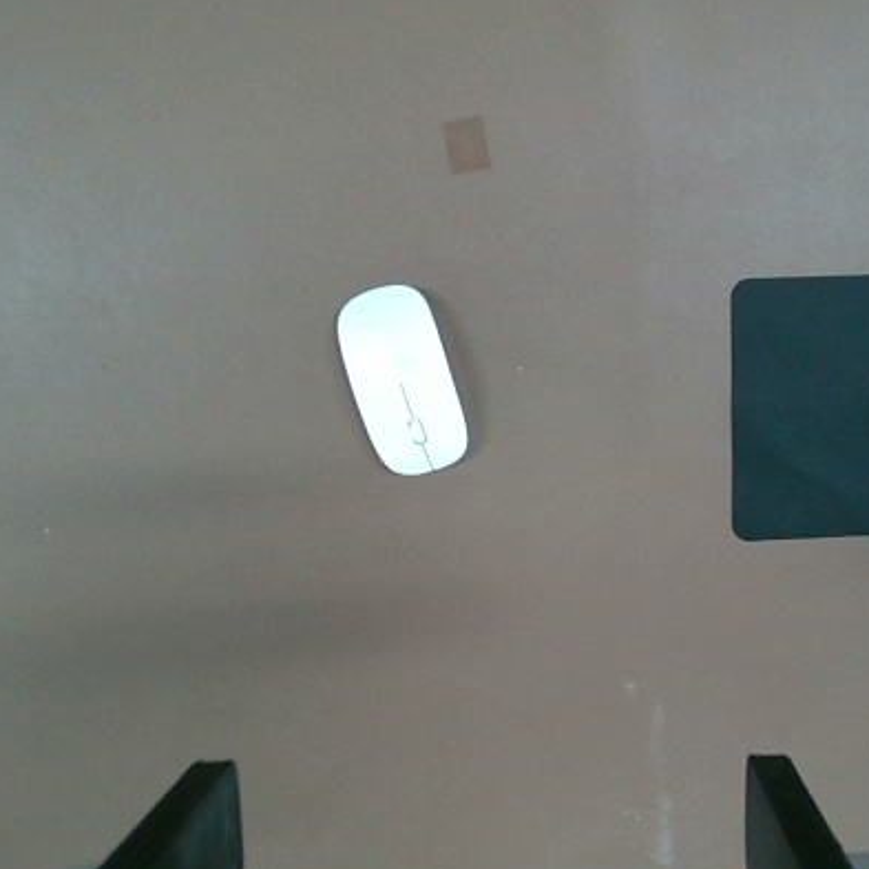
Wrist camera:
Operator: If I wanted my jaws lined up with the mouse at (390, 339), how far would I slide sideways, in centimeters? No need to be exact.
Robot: left by 9 centimetres
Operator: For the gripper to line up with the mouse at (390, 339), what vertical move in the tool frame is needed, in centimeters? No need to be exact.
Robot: up by 10 centimetres
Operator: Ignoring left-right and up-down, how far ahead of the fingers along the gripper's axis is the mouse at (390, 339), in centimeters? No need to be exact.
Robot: 35 centimetres
